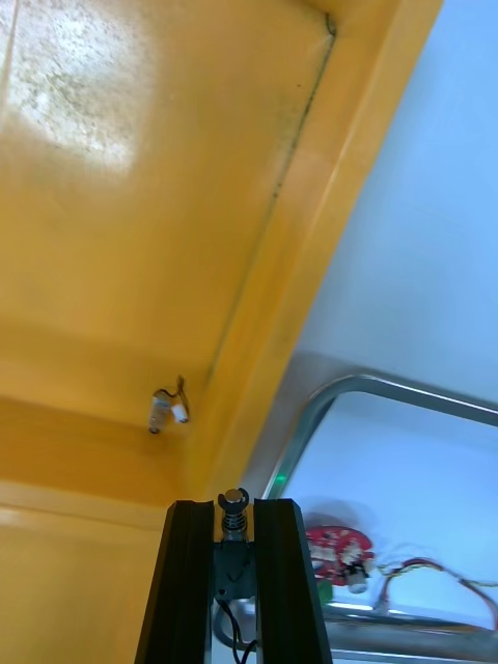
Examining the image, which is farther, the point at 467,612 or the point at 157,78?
the point at 467,612

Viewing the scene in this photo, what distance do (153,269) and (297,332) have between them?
0.325ft

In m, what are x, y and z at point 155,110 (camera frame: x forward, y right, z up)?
(0.218, -0.045, 0.114)

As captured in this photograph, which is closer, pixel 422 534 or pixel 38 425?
pixel 38 425

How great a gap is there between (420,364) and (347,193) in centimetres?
16.8

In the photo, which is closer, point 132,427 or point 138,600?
point 132,427

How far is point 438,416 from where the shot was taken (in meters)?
0.311

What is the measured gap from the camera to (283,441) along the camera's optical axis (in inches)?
11.86

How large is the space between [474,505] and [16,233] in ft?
1.347

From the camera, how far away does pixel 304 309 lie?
197 millimetres

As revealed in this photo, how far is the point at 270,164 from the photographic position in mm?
236

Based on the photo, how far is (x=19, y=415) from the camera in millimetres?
250

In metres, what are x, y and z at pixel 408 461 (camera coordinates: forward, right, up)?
(0.323, 0.135, -0.111)

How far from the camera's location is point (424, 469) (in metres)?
0.328

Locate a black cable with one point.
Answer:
(234, 629)

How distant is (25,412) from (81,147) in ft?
0.534

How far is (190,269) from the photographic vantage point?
0.816 ft

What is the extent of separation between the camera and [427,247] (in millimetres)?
269
